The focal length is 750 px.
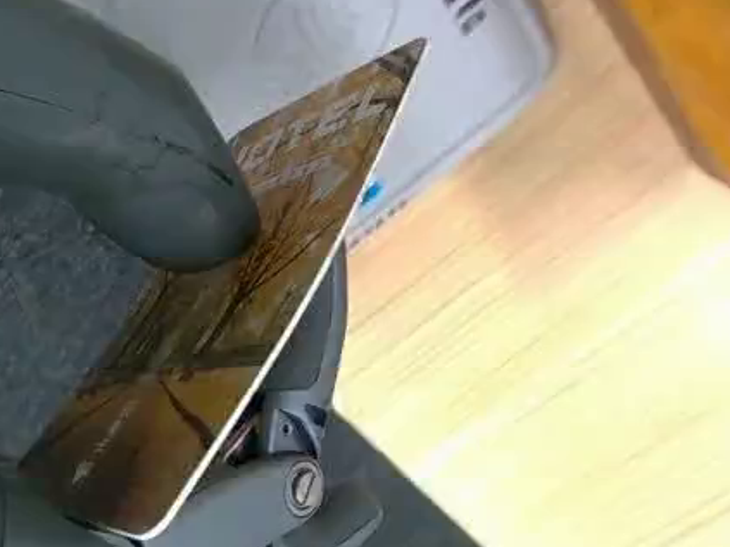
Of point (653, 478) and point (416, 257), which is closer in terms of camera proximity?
point (416, 257)

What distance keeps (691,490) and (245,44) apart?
0.966 ft

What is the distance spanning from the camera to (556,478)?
12.76 inches

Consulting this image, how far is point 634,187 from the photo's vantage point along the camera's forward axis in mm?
260

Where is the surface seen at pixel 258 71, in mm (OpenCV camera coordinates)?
(-24, -45, 168)

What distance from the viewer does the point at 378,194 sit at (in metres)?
0.194

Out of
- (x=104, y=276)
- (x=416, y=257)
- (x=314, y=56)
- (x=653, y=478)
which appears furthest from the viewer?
(x=104, y=276)

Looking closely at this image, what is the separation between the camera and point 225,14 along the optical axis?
15.9 cm

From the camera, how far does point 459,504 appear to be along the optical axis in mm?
315

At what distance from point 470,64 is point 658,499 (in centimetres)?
24.6

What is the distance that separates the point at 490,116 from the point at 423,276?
0.072 metres

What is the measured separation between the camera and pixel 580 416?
309mm

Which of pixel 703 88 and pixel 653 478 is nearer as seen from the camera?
pixel 703 88

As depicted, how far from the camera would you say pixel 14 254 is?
38.60 inches

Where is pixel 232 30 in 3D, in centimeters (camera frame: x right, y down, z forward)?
(-2.9, -5.2, 16.1)

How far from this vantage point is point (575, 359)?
11.51 inches

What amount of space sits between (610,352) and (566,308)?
32 mm

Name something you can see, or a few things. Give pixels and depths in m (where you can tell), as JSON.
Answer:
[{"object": "brown hotel card", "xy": [218, 332]}, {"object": "grey card sensor", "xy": [304, 19], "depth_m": 0.166}]
